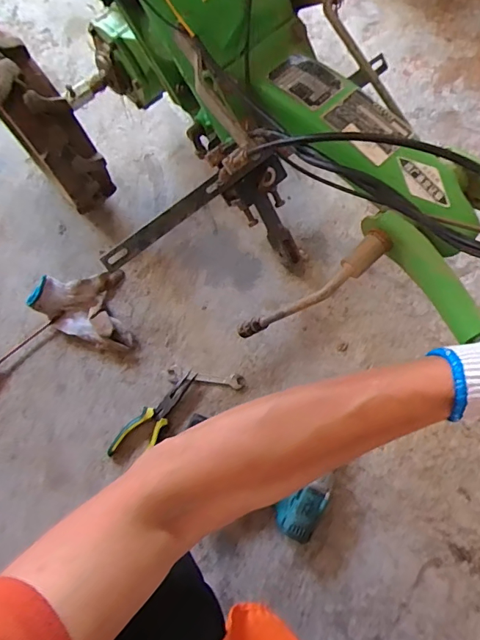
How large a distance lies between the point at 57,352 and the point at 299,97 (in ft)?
1.851

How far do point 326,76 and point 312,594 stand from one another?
71.5 cm

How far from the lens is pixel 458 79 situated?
0.947 metres

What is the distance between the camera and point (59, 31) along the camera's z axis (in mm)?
927

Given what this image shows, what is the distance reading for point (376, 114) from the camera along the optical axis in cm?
44.7

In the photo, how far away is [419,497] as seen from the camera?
2.403 ft

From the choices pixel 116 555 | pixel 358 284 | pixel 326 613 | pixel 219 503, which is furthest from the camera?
pixel 358 284

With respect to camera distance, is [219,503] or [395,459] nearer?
[219,503]

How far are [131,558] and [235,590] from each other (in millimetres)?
513

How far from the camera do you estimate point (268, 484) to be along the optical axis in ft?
1.038

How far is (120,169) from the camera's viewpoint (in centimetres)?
87.8

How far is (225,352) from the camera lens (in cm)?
79.5

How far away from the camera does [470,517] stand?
0.725 meters

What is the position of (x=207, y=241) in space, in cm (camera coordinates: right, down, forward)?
(-6.3, -15.0, 86.3)

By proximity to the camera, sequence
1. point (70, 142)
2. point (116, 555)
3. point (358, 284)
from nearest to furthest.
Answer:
point (116, 555) → point (70, 142) → point (358, 284)

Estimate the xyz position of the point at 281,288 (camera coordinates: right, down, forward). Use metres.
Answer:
(0.076, -0.057, 0.824)

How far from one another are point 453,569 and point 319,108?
70.7 centimetres

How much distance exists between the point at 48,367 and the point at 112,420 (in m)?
0.145

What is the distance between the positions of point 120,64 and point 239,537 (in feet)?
2.565

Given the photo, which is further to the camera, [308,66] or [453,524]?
[453,524]

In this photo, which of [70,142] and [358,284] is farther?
[358,284]

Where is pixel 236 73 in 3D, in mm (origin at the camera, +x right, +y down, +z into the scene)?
(-3, -262, 476)

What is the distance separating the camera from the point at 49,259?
0.867 metres
